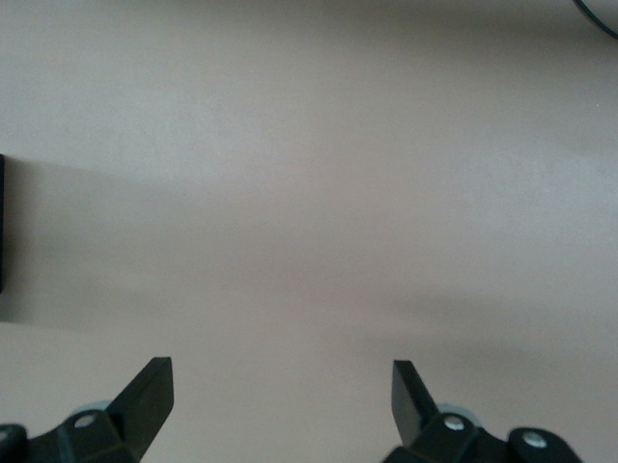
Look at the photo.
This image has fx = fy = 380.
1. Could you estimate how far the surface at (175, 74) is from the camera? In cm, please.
54.3 cm, roughly.
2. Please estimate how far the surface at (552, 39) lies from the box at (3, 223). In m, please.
I'd say 0.855 m.
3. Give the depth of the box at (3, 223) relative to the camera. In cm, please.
Around 56.9 cm.
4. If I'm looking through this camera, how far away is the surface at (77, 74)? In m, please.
Approximately 0.548 m.
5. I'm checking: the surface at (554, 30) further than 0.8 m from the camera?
no
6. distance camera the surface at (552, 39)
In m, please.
Roughly 0.522 m.
